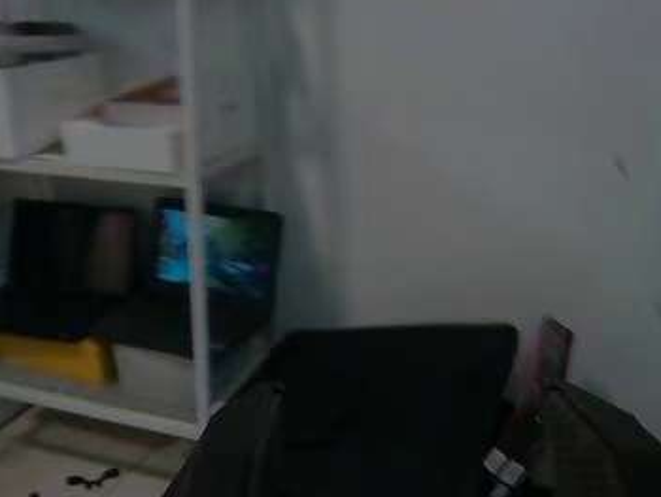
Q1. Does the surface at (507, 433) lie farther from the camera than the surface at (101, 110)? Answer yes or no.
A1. No.

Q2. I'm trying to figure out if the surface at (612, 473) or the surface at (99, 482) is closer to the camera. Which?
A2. The surface at (612, 473) is in front.

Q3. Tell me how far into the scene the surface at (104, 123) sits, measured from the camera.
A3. About 116.7 centimeters.

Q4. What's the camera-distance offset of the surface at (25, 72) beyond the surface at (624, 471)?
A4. About 112.6 centimeters.

